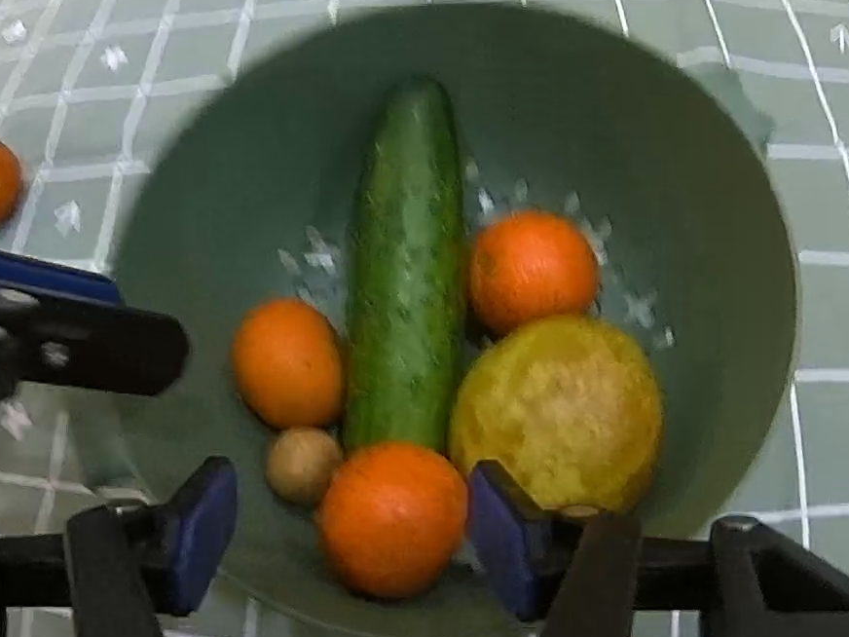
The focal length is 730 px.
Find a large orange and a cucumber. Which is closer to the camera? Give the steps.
Large orange: pixel (394, 508), depth ≈ 17.8 cm
Cucumber: pixel (405, 241), depth ≈ 22.2 cm
Comparison: 17.8 < 22.2
Closer: large orange
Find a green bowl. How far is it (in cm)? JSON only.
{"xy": [572, 118], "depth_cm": 23.7}
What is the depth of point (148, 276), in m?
0.215
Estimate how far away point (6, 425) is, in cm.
28.3
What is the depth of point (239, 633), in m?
0.229
